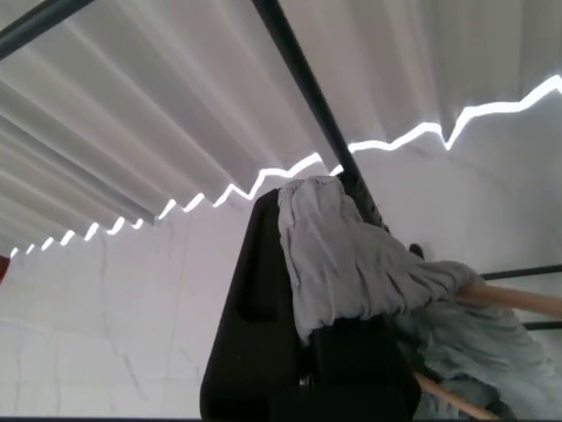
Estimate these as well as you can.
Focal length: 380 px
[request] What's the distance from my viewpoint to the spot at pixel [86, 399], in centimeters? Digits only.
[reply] 152
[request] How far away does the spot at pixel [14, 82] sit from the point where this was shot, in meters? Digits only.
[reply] 1.12
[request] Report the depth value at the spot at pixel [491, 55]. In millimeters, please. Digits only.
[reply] 1148
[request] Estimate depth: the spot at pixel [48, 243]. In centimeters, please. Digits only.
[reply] 213
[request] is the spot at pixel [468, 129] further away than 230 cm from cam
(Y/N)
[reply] N
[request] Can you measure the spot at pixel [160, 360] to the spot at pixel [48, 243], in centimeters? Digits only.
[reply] 117
